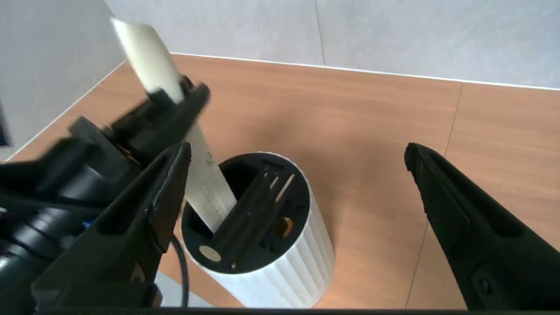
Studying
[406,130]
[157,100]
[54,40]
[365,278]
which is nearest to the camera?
[157,100]

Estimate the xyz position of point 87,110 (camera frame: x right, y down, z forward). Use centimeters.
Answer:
(-66.7, -16.1, 98.6)

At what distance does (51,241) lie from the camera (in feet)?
0.688

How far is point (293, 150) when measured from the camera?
62.3 centimetres

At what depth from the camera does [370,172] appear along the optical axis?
53.8 cm

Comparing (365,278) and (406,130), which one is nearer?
(365,278)

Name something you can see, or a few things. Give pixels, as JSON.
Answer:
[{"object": "cream handle", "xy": [143, 48]}]

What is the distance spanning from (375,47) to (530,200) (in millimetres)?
406

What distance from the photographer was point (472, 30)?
0.520 meters

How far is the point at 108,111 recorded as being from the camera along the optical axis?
97.1 cm

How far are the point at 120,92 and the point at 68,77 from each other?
0.153 metres

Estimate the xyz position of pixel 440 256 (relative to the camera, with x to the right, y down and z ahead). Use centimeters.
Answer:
(23.8, 14.7, 41.7)

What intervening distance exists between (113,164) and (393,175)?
1.494 feet

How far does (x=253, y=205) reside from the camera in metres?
0.314

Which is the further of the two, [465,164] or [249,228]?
[465,164]

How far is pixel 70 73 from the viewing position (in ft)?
3.026

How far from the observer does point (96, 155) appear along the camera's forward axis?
212 millimetres

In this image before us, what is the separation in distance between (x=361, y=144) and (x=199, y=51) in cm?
63.5
